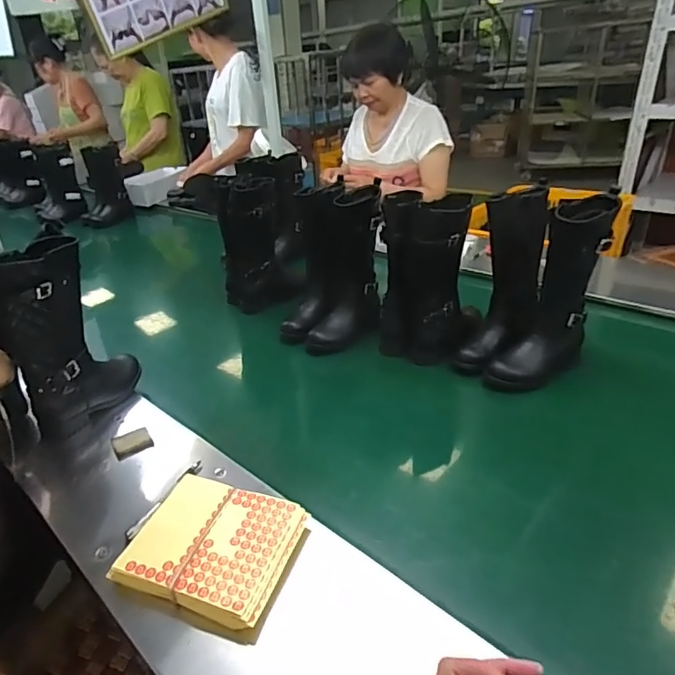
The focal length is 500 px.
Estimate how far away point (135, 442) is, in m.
0.808
